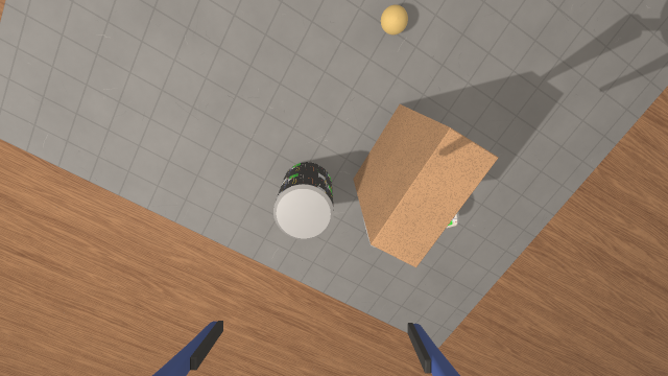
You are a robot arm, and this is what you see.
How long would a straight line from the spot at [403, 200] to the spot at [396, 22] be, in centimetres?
23.7
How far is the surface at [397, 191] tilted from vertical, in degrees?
0
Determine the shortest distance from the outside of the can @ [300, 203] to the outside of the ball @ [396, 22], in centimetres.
19.8
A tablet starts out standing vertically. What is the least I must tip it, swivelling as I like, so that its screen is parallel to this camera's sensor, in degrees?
70
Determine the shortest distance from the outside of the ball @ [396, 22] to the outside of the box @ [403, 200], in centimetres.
8.9
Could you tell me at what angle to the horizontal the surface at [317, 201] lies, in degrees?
1
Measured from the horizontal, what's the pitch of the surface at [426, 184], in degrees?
0
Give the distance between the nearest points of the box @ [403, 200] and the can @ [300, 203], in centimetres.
3.3
